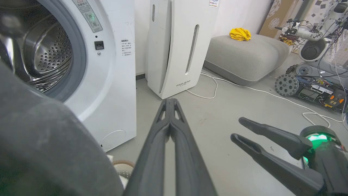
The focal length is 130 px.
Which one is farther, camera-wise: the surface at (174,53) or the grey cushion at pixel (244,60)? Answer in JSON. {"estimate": "grey cushion at pixel (244,60)"}
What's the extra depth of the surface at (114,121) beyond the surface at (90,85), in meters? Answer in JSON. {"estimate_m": 0.120}
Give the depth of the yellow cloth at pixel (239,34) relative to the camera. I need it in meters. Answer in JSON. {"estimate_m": 1.245}
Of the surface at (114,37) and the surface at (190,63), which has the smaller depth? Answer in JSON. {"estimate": "surface at (114,37)"}
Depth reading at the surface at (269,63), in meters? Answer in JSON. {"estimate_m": 1.167}
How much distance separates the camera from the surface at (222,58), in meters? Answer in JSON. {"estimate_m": 1.275}
